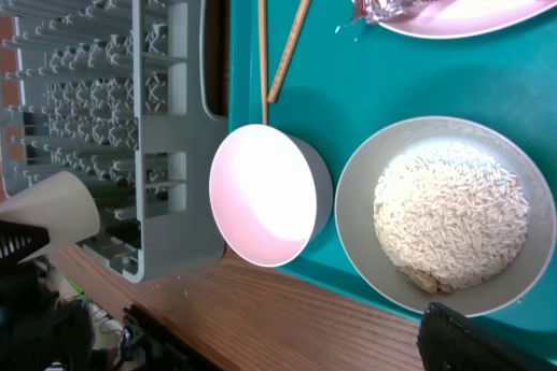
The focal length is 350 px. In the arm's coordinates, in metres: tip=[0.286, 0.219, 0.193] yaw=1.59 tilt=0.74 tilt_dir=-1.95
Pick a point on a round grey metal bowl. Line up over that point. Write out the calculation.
Round grey metal bowl: at (478, 300)
Spot straight below the gripper: (437, 209)
Error right in the image: about 0.033 m
Error up in the image: about -0.045 m
Image right, in the arm's axes = (cos(yaw), sin(yaw)) = (cos(1.59), sin(1.59)) = (-0.019, 1.000)
Image up, in the arm's axes = (-sin(yaw), cos(yaw)) = (-1.000, -0.019)
Move = error right * image right + error up * image up = 0.033 * (-0.019, 1.000) + (-0.045) * (-1.000, -0.019) = (0.044, 0.034) m
Goal = tip + move = (0.286, 0.219) + (0.044, 0.034) = (0.330, 0.253) m
Length of the move = sqrt(0.044^2 + 0.034^2) = 0.056 m
Lined up before moving (within 0.02 m)? 0.056 >= 0.02, so no
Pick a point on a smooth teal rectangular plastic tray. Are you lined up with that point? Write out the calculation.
Smooth teal rectangular plastic tray: at (512, 80)
Spot straight below the gripper: (437, 209)
Error right in the image: about 0.034 m
Error up in the image: about 0.083 m
Image right, in the arm's axes = (cos(yaw), sin(yaw)) = (cos(1.59), sin(1.59)) = (-0.019, 1.000)
Image up, in the arm's axes = (-sin(yaw), cos(yaw)) = (-1.000, -0.019)
Move = error right * image right + error up * image up = 0.034 * (-0.019, 1.000) + 0.083 * (-1.000, -0.019) = (-0.084, 0.032) m
Goal = tip + move = (0.286, 0.219) + (-0.084, 0.032) = (0.202, 0.251) m
Length of the move = sqrt((-0.084)^2 + 0.032^2) = 0.090 m
Lined up (within 0.02 m)? 0.090 >= 0.02, so no
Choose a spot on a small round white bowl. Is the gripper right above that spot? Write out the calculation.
Small round white bowl: at (270, 179)
Spot straight below the gripper: (437, 209)
Error right in the image: about -0.141 m
Error up in the image: about 0.010 m
Image right, in the arm's axes = (cos(yaw), sin(yaw)) = (cos(1.59), sin(1.59)) = (-0.019, 1.000)
Image up, in the arm's axes = (-sin(yaw), cos(yaw)) = (-1.000, -0.019)
Move = error right * image right + error up * image up = -0.141 * (-0.019, 1.000) + 0.010 * (-1.000, -0.019) = (-0.007, -0.141) m
Goal = tip + move = (0.286, 0.219) + (-0.007, -0.141) = (0.279, 0.078) m
Length of the move = sqrt((-0.007)^2 + (-0.141)^2) = 0.141 m
Lined up (within 0.02 m)? 0.141 >= 0.02, so no
